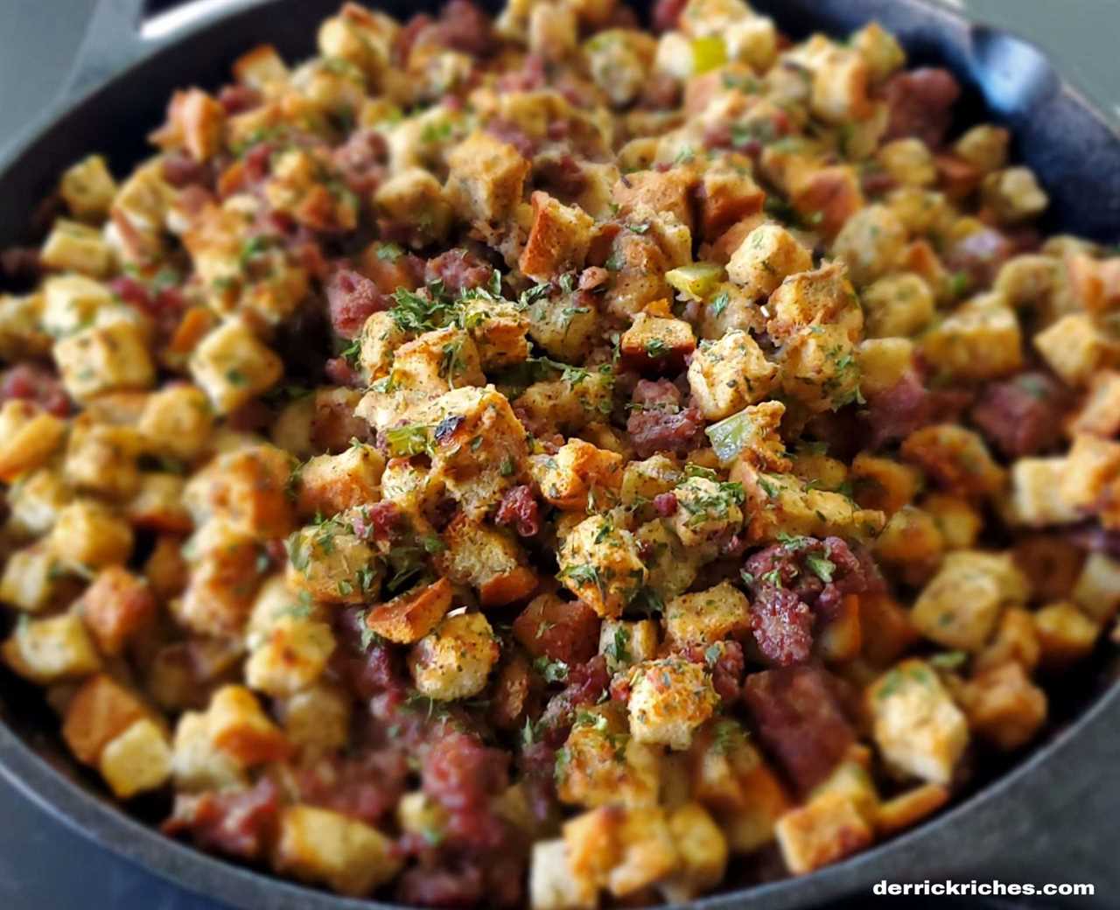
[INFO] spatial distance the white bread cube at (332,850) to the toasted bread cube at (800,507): 0.11 m
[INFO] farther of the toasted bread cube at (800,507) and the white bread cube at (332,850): the white bread cube
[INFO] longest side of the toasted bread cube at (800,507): 0.02 m
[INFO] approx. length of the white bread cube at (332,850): 0.02 m
